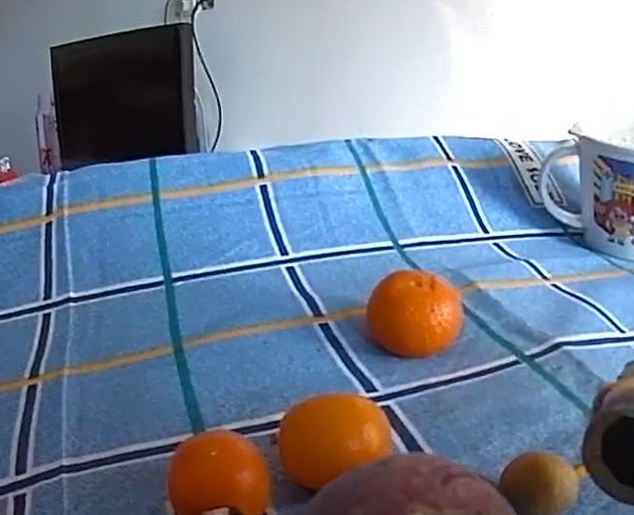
Operator: How far is point 141,264 from me, looking through this camera? (in centimeters)
Robot: 38.0 centimetres
Operator: How far is point 398,178 from me, looking through this camera? (in centimeters)
Robot: 46.5 centimetres
Operator: How far is point 497,192 from me, looking through this camera? (in centimeters)
Robot: 47.7 centimetres
